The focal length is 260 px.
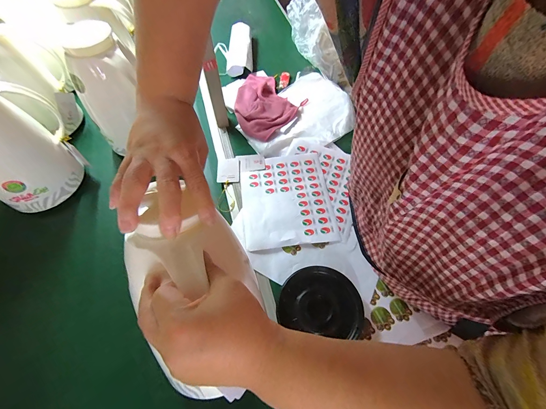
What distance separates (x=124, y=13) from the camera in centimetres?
63.1

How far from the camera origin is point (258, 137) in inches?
25.75

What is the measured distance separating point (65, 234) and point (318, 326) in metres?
0.535

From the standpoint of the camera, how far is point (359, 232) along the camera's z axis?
0.435m

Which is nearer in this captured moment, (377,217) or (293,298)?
(377,217)

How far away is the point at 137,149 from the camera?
256 millimetres

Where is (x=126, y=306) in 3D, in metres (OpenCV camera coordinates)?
(-0.263, 0.183, 0.476)

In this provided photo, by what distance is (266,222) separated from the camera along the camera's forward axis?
0.537 meters

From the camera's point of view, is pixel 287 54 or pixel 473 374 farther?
pixel 287 54

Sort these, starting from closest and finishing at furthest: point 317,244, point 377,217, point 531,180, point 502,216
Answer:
point 531,180, point 502,216, point 377,217, point 317,244

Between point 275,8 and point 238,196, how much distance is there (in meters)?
0.758

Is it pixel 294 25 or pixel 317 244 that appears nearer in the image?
pixel 317 244

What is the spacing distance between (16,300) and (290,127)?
66.3 cm

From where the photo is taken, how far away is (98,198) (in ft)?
1.953

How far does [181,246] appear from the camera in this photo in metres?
0.257

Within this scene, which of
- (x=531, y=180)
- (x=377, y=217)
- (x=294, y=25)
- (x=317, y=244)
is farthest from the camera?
(x=294, y=25)

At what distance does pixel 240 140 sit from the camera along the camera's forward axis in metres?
0.687

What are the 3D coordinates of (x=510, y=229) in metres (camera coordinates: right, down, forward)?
(0.163, 0.017, 0.182)

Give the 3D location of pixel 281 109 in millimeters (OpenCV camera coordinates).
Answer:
(21, -250, 697)

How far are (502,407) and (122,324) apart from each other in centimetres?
50.5

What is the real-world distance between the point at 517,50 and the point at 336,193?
0.450 m

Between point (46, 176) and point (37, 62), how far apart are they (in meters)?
0.270

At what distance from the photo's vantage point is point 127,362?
0.426m
